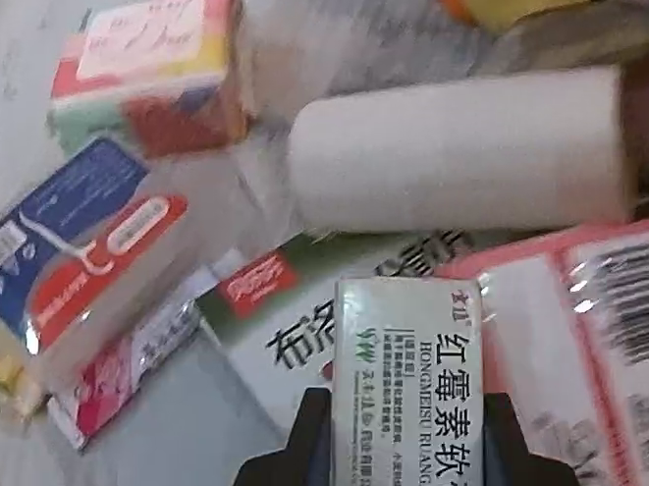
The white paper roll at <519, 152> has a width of 4.4 cm.
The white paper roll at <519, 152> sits 16.2 cm from the camera.
